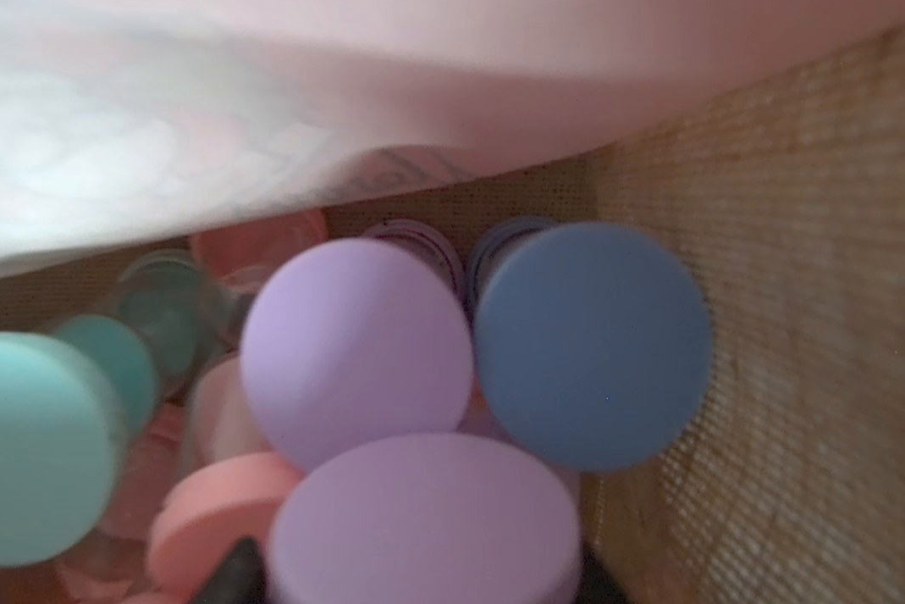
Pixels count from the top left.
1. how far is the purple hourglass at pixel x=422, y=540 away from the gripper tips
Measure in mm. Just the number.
19
